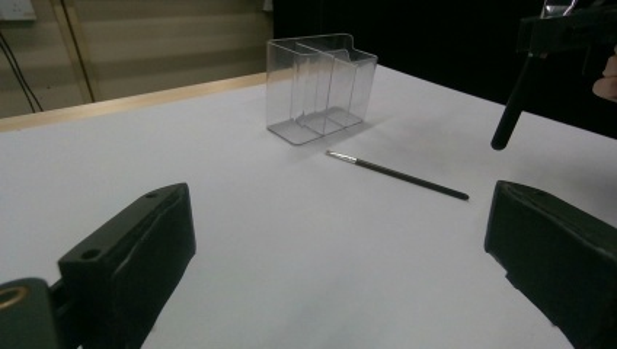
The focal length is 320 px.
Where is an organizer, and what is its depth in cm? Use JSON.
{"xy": [320, 70], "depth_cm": 31.1}
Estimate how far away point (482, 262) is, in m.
0.230
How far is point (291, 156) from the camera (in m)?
0.327
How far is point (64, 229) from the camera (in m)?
0.218
